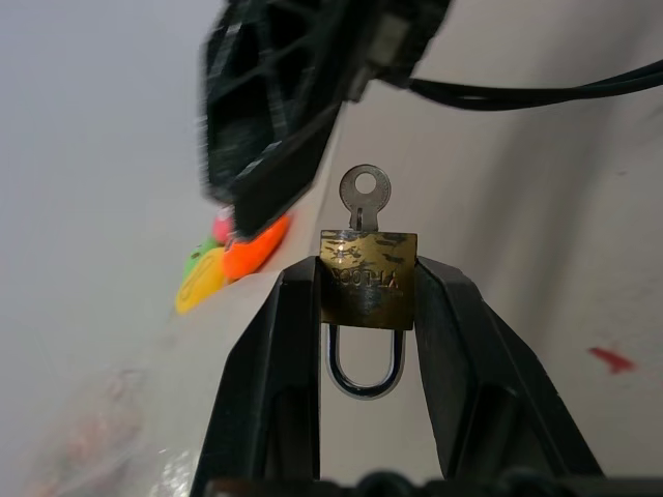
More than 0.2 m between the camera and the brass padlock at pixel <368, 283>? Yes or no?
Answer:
no
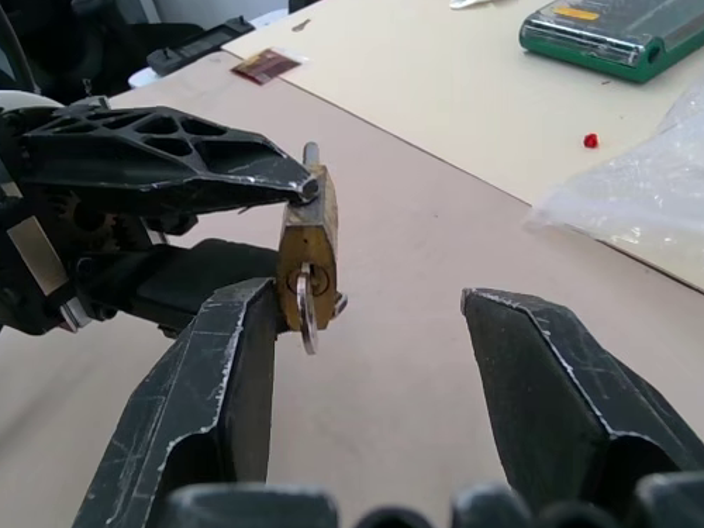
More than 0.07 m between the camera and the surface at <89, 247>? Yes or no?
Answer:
yes
